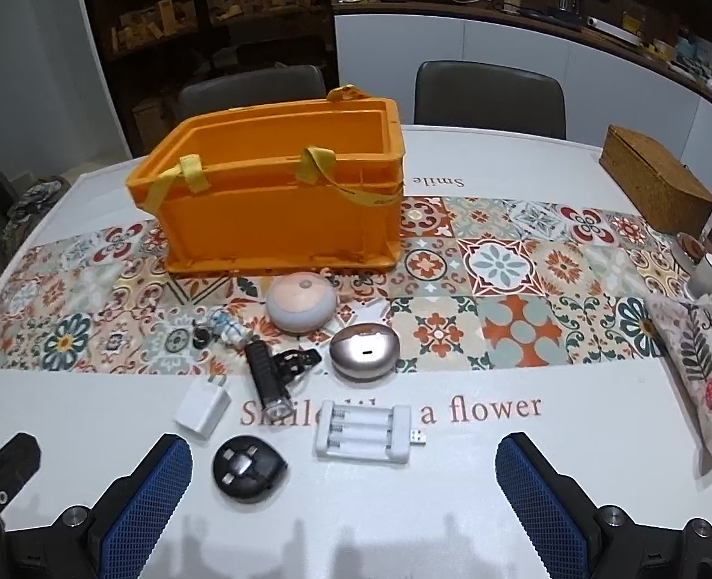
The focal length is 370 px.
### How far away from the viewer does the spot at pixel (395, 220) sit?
41.3 cm or so.

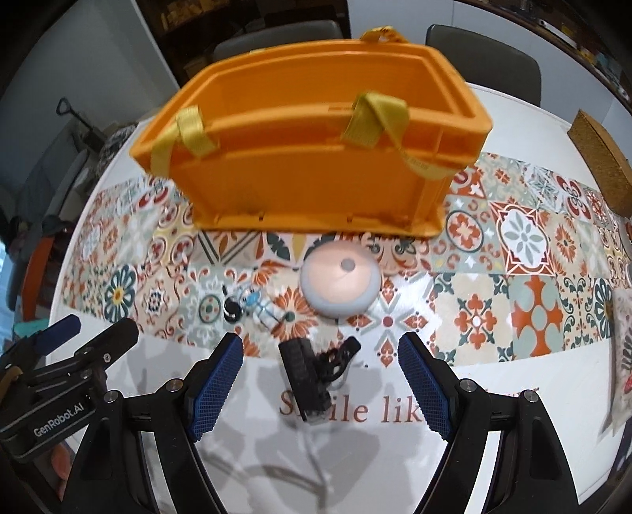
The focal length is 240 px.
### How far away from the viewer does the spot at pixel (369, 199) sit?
20.9 cm or so.

